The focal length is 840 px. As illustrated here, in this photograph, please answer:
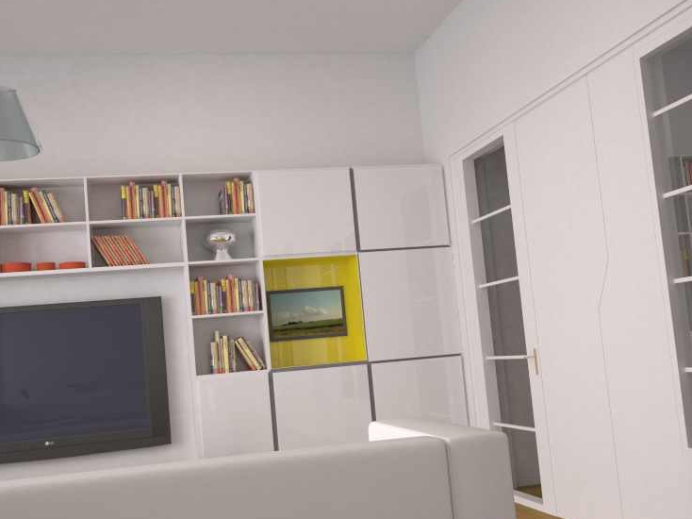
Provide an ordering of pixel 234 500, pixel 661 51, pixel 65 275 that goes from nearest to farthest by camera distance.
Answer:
1. pixel 234 500
2. pixel 661 51
3. pixel 65 275

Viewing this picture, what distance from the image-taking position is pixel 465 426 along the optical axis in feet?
8.29

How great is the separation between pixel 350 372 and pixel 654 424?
2506mm

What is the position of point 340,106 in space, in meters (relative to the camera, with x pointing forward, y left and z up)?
(6.79, 0.04, 1.24)

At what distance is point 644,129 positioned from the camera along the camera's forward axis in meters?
4.06

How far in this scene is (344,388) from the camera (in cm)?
611

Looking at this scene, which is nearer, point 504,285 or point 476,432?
point 476,432

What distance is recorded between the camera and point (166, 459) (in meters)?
6.02

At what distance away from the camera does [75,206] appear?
6082 millimetres

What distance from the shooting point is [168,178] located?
6.13m

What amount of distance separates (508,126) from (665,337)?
1.92m

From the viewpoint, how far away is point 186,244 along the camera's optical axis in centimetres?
597

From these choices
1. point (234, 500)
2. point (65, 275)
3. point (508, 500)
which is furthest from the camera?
point (65, 275)

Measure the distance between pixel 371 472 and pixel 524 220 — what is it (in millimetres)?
3341

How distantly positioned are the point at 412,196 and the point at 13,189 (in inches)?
116

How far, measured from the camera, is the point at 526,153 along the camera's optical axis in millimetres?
5210

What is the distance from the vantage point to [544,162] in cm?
500

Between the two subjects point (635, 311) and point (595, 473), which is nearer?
point (635, 311)

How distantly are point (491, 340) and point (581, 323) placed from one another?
1380mm

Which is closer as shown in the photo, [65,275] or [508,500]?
[508,500]

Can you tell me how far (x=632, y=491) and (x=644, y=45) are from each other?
222cm

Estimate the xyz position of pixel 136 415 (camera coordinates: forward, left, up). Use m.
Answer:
(5.93, 1.51, -1.12)

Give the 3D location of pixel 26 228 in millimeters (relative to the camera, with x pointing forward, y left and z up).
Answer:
(5786, 2237, 215)
